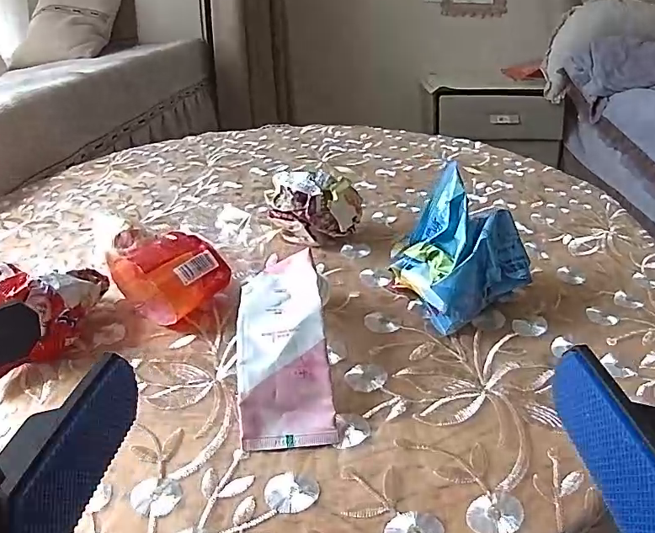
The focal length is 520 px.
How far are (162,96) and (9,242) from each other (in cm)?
83.0

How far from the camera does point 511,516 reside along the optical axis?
0.622 feet

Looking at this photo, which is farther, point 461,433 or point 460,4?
point 460,4

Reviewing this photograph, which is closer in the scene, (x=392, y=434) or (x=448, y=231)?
(x=392, y=434)

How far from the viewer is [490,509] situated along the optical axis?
0.639 ft

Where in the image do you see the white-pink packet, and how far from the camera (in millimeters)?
[284, 349], 265 millimeters

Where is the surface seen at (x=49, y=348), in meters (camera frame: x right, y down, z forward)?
(-0.176, 0.055, 0.293)

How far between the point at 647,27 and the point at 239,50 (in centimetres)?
137.8

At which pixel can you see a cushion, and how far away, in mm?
(77,16), 1335 mm

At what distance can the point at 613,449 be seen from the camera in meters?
0.080

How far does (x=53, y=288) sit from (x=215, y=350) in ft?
0.359

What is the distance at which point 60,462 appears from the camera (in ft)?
0.253

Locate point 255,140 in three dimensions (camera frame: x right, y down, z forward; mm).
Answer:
(-105, -181, 730)

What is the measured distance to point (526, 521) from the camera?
0.187 m

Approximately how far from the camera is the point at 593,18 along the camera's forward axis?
141.6 cm

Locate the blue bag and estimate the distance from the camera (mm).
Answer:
(459,256), 296 mm

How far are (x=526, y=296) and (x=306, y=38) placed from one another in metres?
1.765

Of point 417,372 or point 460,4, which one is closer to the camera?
point 417,372

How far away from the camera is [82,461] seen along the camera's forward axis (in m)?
0.084

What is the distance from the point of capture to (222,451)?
24.1cm
